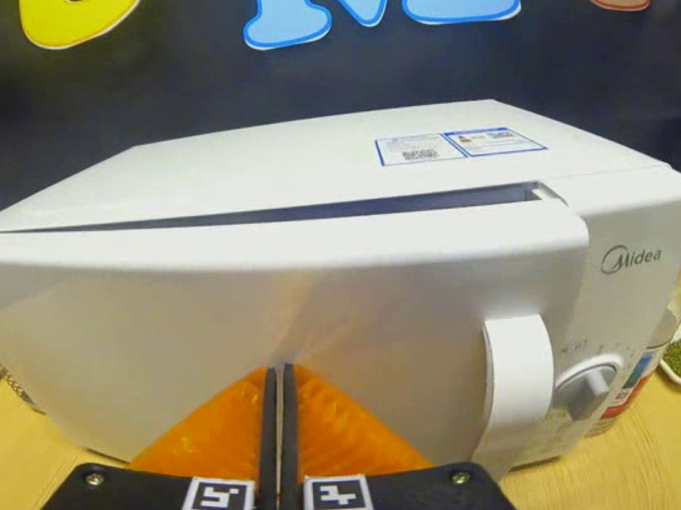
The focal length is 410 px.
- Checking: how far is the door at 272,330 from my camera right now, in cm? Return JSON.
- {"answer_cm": 13.4}
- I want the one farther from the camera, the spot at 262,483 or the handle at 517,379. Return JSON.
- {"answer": "handle at 517,379"}
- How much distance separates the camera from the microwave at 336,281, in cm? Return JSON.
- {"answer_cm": 12.1}
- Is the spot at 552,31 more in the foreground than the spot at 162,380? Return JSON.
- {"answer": false}
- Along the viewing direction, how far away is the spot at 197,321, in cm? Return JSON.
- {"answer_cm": 13.6}
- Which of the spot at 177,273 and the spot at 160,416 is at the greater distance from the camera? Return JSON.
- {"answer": "spot at 160,416"}
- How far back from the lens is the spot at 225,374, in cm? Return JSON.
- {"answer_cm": 15.1}
